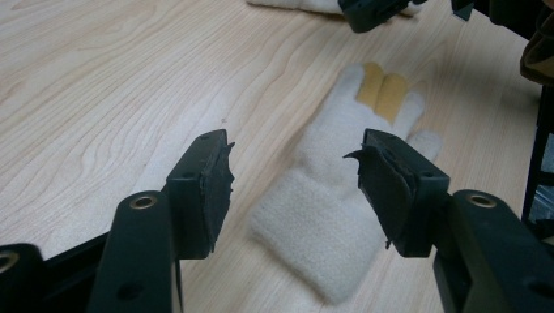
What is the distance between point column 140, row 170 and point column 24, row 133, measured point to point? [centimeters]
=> 7.5 cm
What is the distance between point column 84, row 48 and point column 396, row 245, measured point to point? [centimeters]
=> 24.8 cm
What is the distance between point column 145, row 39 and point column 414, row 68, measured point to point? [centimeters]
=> 25.2 cm
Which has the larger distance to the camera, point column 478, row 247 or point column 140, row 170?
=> Point column 140, row 170
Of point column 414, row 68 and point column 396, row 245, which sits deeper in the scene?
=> Point column 414, row 68
